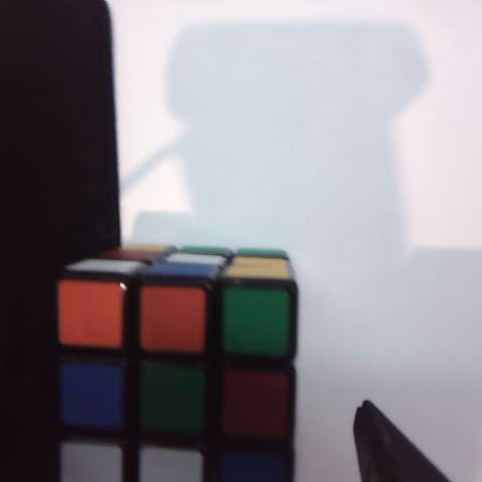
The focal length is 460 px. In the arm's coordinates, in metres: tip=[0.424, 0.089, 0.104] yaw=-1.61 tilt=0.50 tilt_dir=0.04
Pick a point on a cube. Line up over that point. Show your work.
Cube: at (258, 397)
Where the gripper would land: (195, 399)
Error right in the image ≈ 0.015 m
Error up in the image ≈ 0.002 m
Image right, in the arm's axes = (cos(yaw), sin(yaw)) = (cos(-1.61), sin(-1.61)) = (-0.039, -0.999)
Image up, in the arm's axes = (-sin(yaw), cos(yaw)) = (0.999, -0.039)
Move = error right × image right + error up × image up = 0.015 × (-0.039, -0.999) + 0.002 × (0.999, -0.039) = (0.001, -0.015) m
Goal = tip + move = (0.424, 0.089) + (0.001, -0.015) = (0.425, 0.074) m
Distance to move = √(0.001² + (-0.015)²) = 0.015 m
Lined up before moving (within 0.02 m)? 0.015 < 0.02, so yes
